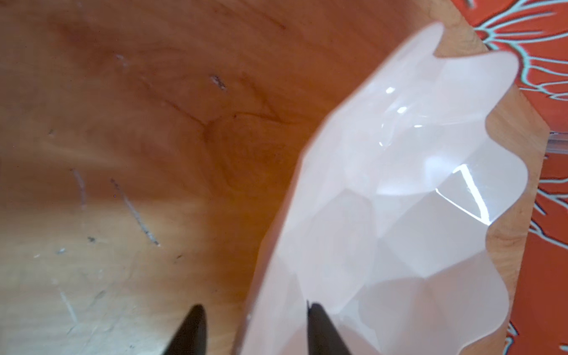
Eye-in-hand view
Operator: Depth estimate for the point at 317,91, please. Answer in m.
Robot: 0.167 m
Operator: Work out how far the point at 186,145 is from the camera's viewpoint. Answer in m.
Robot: 0.120 m
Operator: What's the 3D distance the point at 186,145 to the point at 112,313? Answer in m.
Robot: 0.071 m
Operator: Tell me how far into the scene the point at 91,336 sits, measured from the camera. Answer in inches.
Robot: 4.2 in
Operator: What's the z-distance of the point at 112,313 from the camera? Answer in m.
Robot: 0.111 m
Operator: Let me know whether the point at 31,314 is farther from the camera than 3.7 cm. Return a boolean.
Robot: true
